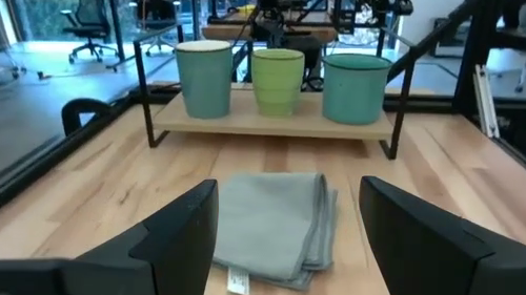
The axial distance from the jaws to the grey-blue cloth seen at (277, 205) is 256 millimeters.
